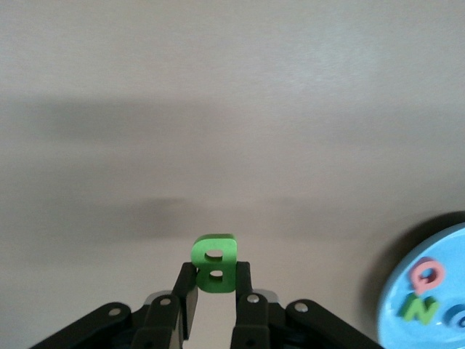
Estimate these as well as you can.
Query: I'm curious how wide the green letter at (216, 270) is. Use metres. Digits only.
Result: 0.023
Query: Depth to the green letter at (216, 270), please. Use metres. Digits only.
Result: 0.152
Query: How far is the blue plate from where the picture was taken in metres? Digits only.
Result: 0.295
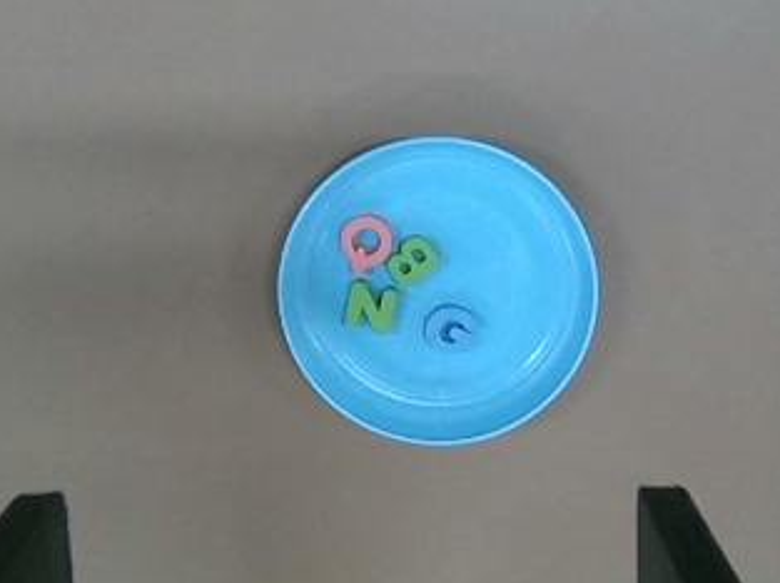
Query: I'm curious how wide the blue plate is. Use metres. Digits only.
Result: 0.198
Query: Depth to the blue plate, please. Use metres. Digits only.
Result: 0.613
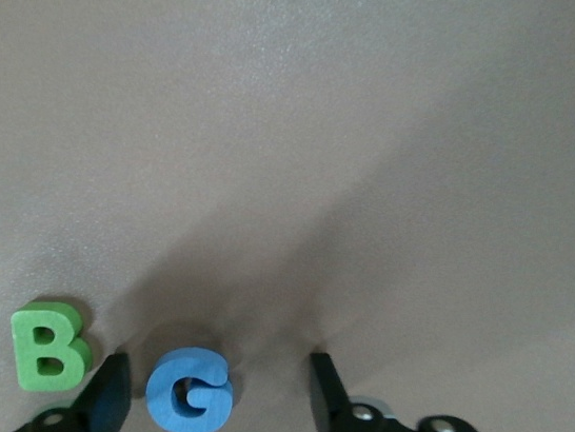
Query: Depth to the green letter, please. Use metres. Digits only.
Result: 0.150
